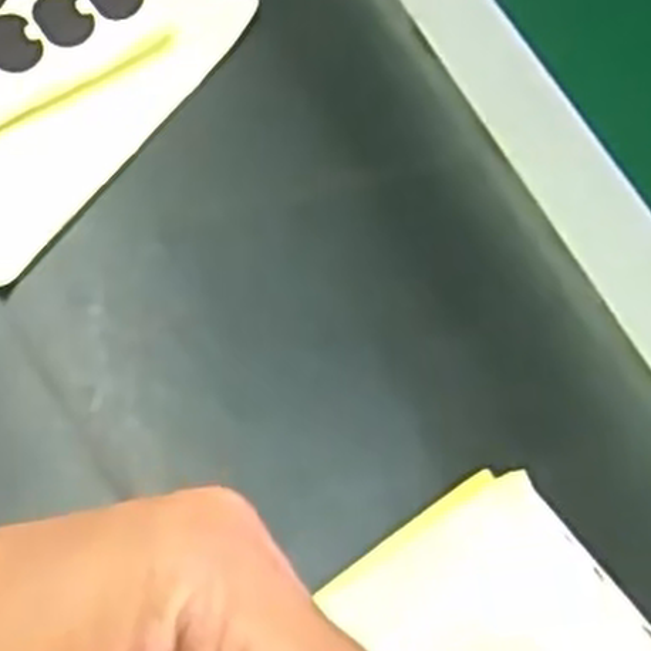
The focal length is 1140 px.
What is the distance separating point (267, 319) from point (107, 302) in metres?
0.054

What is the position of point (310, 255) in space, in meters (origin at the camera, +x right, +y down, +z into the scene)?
(-0.005, -0.024, 0.393)

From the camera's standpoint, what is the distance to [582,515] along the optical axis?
1.173 feet

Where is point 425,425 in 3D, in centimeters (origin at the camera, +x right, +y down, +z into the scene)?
(3.1, 3.1, 37.1)

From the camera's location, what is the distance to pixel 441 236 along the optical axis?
0.396 metres

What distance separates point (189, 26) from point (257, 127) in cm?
4.9

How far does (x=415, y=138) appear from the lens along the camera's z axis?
1.350 feet

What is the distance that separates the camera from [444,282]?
389 millimetres

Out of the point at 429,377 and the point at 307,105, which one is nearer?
the point at 429,377

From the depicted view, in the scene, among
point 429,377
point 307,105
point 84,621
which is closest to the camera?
point 84,621

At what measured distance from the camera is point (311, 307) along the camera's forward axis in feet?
1.263

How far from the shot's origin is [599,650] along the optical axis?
328 millimetres

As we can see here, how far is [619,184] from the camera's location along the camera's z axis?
0.409m

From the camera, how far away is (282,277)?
1.272 feet

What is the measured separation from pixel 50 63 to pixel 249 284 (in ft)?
0.378

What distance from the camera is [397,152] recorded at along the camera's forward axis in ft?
1.344

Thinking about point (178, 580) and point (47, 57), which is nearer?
point (178, 580)

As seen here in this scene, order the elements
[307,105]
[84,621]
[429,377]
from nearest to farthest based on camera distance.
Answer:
[84,621], [429,377], [307,105]

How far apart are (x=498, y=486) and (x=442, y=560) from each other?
0.091ft

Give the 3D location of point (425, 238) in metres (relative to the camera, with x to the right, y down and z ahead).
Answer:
(0.034, -0.030, 0.396)

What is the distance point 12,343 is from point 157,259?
5.6 centimetres

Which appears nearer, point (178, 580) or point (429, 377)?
point (178, 580)

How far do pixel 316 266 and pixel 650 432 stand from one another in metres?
0.116
